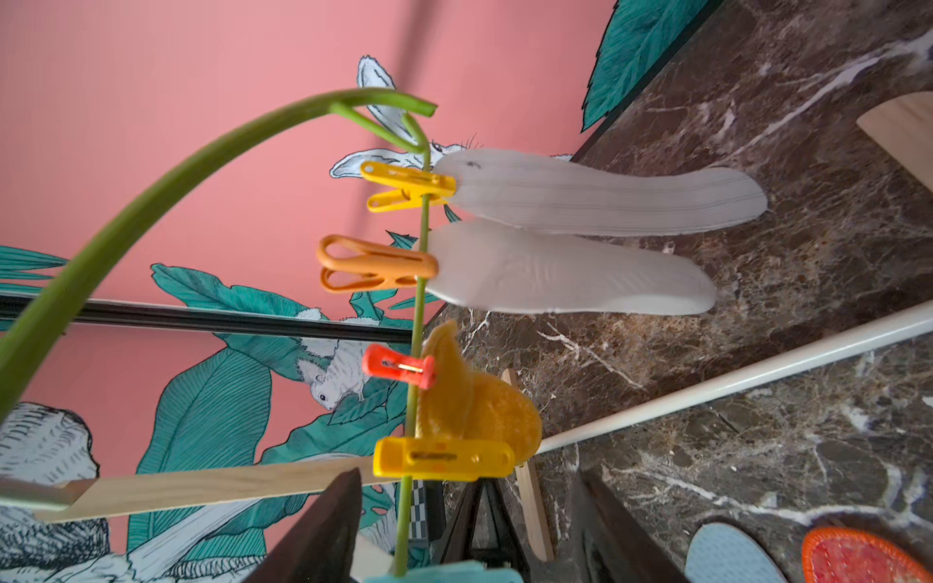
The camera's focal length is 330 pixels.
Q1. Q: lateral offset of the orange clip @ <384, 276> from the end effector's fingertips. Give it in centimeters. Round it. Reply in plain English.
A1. Measured left/right from the fingertips, the orange clip @ <384, 276> sits 4 centimeters to the left.

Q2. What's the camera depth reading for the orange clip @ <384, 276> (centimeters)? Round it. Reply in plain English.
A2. Seen from the camera, the orange clip @ <384, 276> lies at a depth of 15 centimeters.

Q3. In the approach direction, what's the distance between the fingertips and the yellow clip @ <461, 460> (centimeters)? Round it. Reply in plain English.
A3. Only counting the approach direction, the yellow clip @ <461, 460> is forward of the fingertip plane by 2 centimeters.

